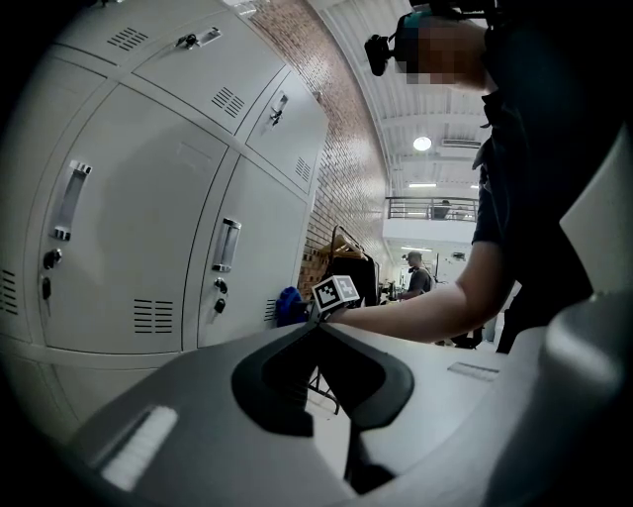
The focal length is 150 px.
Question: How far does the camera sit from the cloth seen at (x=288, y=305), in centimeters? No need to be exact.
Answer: 41

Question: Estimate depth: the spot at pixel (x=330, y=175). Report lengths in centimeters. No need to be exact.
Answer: 151

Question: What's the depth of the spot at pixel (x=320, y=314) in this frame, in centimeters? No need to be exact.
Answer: 33

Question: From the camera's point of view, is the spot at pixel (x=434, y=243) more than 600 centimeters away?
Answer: No.

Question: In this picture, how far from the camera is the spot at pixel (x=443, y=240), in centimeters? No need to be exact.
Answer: 333

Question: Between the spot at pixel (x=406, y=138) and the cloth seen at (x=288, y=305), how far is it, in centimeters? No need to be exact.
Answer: 506

